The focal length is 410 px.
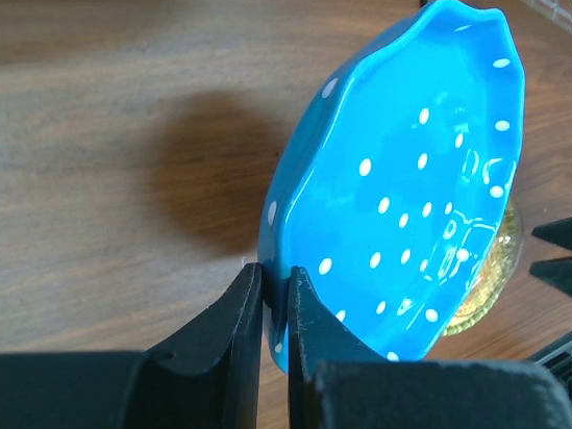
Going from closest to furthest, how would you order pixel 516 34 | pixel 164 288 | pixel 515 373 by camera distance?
1. pixel 515 373
2. pixel 164 288
3. pixel 516 34

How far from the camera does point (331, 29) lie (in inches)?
13.06

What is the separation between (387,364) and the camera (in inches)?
1.38

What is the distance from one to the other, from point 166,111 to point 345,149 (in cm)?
16.7

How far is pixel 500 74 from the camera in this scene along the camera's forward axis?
0.660 feet

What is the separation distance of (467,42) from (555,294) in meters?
0.513

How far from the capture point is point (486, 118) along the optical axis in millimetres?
218

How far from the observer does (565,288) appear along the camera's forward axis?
36.0 centimetres

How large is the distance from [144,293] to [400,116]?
0.219 m

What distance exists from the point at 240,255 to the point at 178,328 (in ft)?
0.792

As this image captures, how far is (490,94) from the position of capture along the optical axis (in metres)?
0.211

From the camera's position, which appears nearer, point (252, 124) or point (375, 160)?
point (375, 160)

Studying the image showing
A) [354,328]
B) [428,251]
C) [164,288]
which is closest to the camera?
[354,328]

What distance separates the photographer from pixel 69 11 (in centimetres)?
24.9

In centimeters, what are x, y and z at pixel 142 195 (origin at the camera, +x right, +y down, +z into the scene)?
(-10.1, -1.4, 28.7)

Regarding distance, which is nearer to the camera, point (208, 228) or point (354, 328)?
point (354, 328)

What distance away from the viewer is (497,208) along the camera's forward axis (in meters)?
0.236

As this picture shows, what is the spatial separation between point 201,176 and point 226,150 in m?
0.027

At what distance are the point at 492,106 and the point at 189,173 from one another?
0.204 meters

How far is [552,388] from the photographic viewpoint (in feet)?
0.104

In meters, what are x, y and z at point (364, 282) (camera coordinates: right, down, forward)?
(0.039, 0.034, 0.202)

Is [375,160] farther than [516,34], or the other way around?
[516,34]

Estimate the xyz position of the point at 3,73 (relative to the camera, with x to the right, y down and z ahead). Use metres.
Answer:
(-0.167, -0.083, 0.241)
